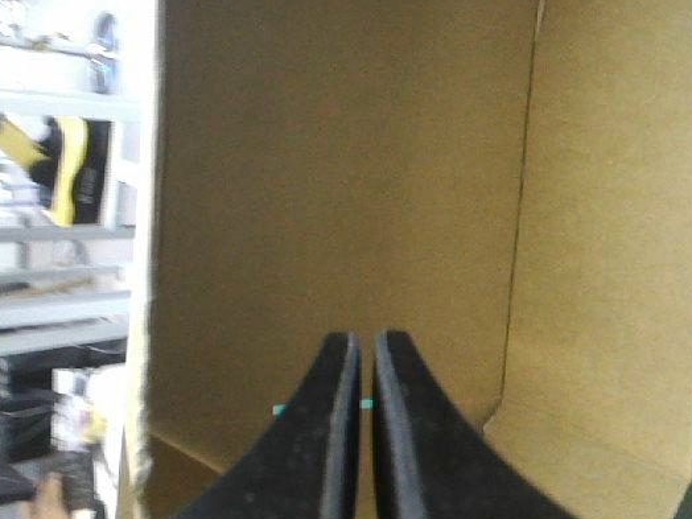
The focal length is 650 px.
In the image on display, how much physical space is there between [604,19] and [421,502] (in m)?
0.309

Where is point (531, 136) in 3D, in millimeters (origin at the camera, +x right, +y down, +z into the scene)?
(101, -67, 351)

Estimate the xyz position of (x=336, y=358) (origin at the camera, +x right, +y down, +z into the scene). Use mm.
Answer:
(-2, 16, 105)

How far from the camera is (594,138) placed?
32.3cm

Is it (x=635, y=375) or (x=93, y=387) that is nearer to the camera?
(x=635, y=375)

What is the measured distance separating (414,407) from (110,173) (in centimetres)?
247.2

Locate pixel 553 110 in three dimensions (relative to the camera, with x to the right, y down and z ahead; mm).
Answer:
(110, -79, 339)

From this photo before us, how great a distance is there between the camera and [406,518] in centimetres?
6.9

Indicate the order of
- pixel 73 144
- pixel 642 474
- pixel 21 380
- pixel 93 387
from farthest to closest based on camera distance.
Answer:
pixel 73 144
pixel 21 380
pixel 93 387
pixel 642 474

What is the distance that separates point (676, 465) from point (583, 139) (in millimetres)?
159

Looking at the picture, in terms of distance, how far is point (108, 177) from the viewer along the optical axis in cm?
239.2

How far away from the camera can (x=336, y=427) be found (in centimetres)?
8.6

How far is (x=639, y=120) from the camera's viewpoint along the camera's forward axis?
1.000ft

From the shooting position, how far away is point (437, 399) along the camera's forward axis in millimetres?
93

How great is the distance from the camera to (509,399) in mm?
373

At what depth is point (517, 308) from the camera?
0.365m

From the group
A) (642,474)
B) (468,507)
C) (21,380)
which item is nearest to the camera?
(468,507)

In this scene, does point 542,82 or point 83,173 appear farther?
point 83,173

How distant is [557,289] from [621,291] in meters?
0.035

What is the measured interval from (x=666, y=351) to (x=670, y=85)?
0.123m

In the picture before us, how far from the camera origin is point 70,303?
6.068 ft

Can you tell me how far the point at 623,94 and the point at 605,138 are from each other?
2.2 cm

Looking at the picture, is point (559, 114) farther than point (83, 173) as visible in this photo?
No
